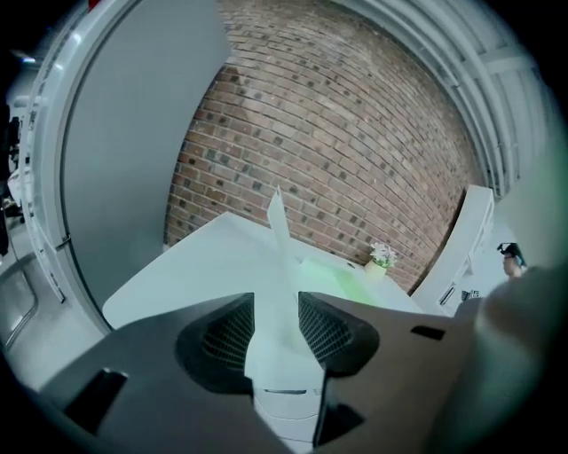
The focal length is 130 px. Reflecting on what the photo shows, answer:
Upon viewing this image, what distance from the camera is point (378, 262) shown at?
2.107ft

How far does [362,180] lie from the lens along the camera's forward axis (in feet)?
2.043

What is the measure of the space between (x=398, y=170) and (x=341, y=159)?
0.401 metres

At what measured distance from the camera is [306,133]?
21.37 inches

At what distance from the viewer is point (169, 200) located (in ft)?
2.013

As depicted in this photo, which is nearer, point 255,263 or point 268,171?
point 255,263

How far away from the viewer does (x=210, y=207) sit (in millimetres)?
643

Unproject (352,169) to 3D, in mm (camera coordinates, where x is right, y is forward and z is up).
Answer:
(371, 604, 298)

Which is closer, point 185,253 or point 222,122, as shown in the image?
point 185,253

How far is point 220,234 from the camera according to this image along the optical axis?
43.4cm

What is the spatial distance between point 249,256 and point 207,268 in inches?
5.51

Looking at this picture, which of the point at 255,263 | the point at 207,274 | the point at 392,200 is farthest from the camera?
the point at 392,200

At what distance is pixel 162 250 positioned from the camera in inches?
25.42

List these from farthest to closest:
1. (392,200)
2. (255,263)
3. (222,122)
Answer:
1. (392,200)
2. (222,122)
3. (255,263)

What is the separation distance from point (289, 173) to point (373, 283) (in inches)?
27.72

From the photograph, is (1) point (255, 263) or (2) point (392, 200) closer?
(1) point (255, 263)

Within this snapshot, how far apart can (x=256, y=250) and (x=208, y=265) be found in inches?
7.26

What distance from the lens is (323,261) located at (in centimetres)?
60.0

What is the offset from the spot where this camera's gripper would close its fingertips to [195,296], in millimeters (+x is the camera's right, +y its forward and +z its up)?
(-167, 100, -76)

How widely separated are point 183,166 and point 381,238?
122.8 centimetres

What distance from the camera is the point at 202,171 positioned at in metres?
0.580

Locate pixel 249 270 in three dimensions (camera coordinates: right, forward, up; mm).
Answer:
(-81, 343, -116)

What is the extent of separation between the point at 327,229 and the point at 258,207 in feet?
1.276

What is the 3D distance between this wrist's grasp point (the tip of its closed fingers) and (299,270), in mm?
356

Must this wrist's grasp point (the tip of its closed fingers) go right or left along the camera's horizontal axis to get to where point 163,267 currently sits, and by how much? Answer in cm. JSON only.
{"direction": "left", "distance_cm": 25.2}

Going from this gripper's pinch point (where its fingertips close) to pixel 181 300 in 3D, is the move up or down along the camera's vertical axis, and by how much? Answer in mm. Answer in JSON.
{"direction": "down", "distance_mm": 76}

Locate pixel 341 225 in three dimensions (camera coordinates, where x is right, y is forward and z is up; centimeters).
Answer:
(34.0, 70.6, 1.2)
